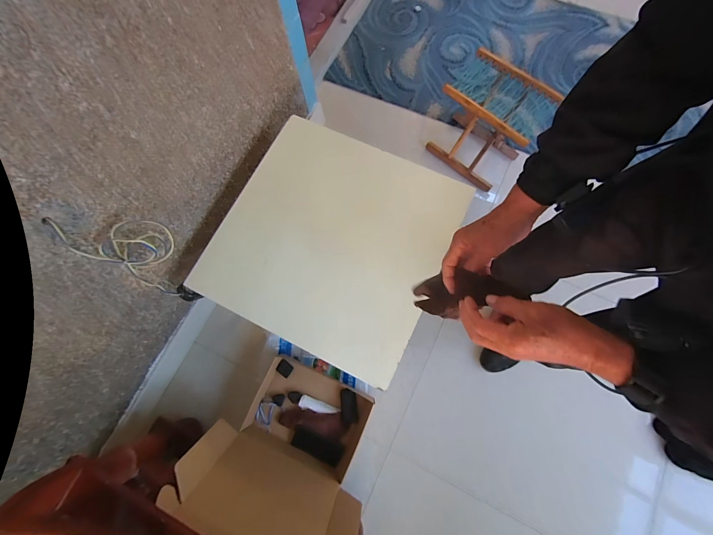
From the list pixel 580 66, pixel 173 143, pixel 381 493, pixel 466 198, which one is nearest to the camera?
pixel 173 143

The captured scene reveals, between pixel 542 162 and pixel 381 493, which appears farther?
pixel 381 493

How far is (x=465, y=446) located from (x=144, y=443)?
3.333 ft

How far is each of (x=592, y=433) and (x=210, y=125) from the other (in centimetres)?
158.5

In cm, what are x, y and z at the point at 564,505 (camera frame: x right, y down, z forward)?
(67.5, 77.3, 99.2)

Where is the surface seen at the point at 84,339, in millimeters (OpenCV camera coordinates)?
(-637, 168, 716)

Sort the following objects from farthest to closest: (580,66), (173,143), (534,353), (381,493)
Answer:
(580,66), (381,493), (173,143), (534,353)

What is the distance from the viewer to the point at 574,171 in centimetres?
35.7

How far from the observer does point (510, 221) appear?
0.405m

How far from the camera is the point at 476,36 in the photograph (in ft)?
4.575

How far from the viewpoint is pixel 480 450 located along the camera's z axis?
1.095 m

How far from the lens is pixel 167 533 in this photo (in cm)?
60.2

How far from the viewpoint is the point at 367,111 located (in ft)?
4.355

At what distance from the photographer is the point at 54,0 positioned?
42.8cm

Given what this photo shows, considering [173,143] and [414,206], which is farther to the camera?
[414,206]

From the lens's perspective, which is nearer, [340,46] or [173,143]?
[173,143]

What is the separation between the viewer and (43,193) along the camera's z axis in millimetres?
516

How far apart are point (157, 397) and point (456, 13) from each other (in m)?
2.027

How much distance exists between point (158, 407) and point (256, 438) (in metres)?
0.378

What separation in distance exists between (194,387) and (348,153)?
97.4 centimetres

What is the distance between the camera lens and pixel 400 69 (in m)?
1.366

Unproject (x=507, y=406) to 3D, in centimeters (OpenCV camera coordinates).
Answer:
(57.8, 52.9, 116.6)

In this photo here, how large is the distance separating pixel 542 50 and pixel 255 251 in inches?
60.37
